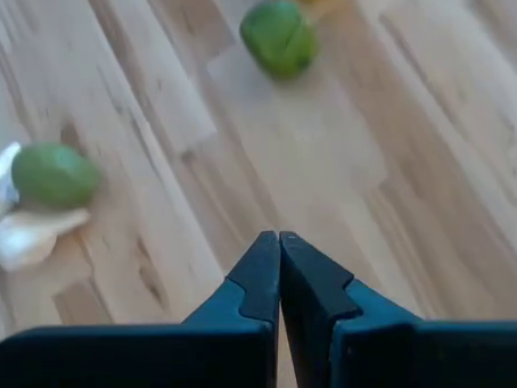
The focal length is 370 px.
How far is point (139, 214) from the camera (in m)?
0.27
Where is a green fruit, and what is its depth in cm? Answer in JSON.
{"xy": [55, 176], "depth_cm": 25.1}
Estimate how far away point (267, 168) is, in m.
0.25
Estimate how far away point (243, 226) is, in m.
0.25
